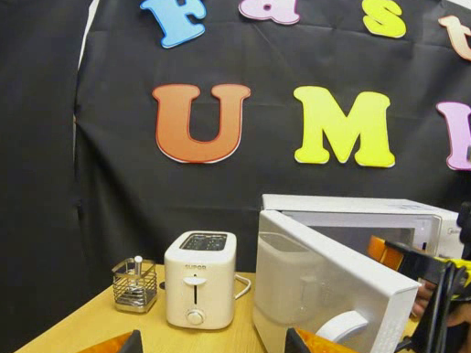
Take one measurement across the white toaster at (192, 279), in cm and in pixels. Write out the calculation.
True span ≈ 11.6 cm
Edge pixels: (165, 279), (233, 279)
Span in pixels = 233 − 165 = 68 px
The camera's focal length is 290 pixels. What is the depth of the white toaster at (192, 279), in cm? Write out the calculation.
Depth = focal length × true span / span in pixels = 290 × 11.6 / 68 = 49.5 cm
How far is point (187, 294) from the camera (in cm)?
46.9
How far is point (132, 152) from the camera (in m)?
0.932
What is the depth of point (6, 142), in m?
0.677
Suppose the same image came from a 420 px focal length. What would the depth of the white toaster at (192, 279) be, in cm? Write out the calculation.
Depth = focal length × true span / span in pixels = 420 × 11.6 / 68 = 71.6 cm
